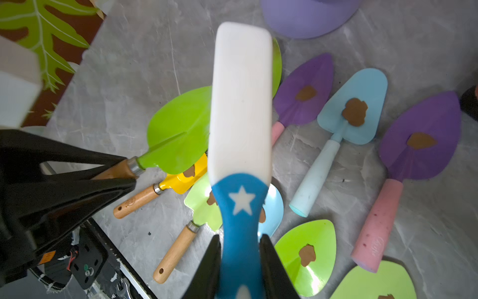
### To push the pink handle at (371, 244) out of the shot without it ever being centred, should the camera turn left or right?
left

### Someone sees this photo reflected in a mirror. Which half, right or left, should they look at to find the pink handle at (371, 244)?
left

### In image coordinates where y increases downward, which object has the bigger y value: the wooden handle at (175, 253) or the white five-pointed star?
the wooden handle

